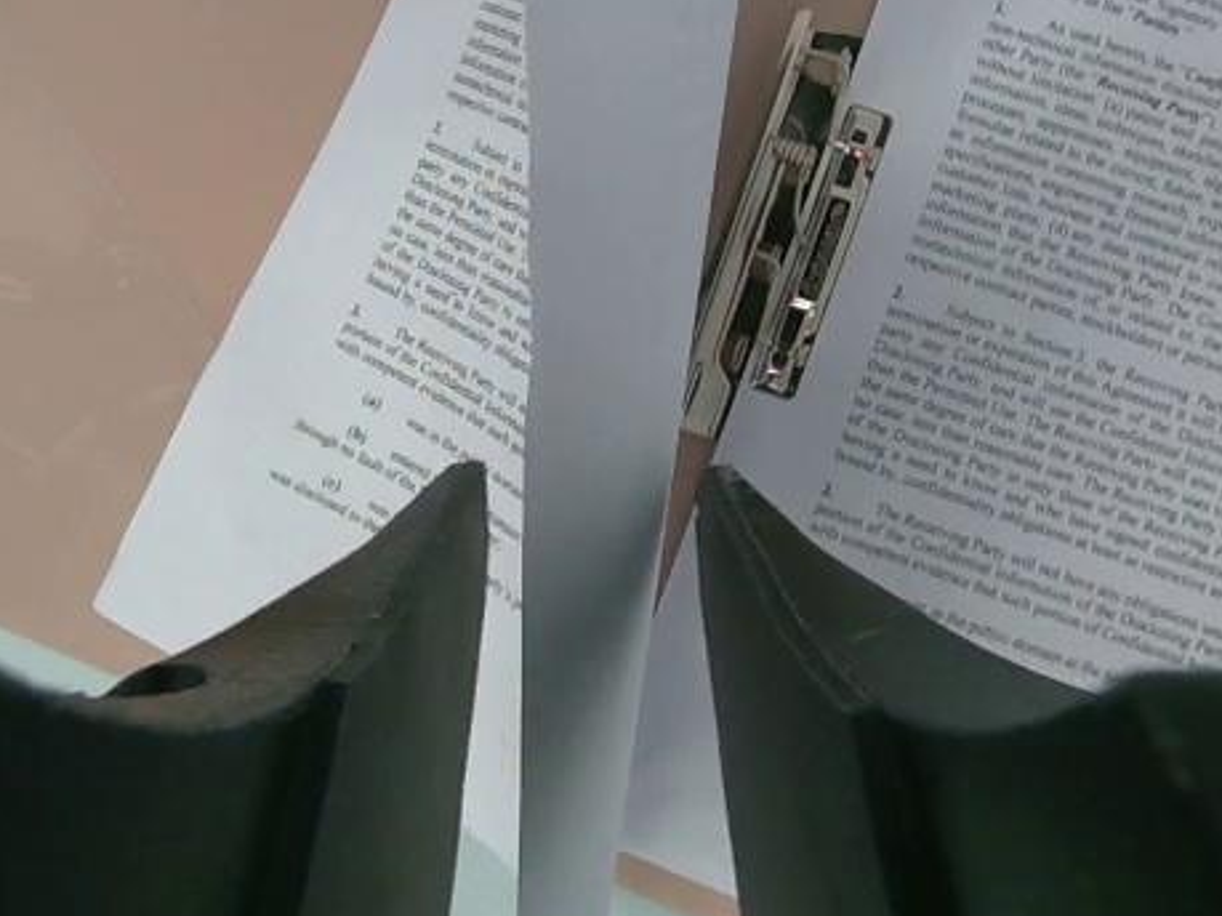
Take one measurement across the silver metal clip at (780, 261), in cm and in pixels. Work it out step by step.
Physical span ≈ 8.3 cm
Endpoints: (740, 386), (854, 39)
Span in the image = sqrt((854 - 740)^2 + (386 - 39)^2) = 365 px
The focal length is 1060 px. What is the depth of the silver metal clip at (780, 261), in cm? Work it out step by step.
Depth = focal length * physical span / span in the image = 1060 * 8.3 / 365 = 24.1 cm
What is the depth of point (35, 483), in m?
0.255
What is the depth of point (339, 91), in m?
0.253
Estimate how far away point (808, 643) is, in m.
0.085
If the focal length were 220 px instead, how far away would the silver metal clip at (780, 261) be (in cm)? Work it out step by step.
Depth = focal length * physical span / span in the image = 220 * 8.3 / 365 = 5.0 cm
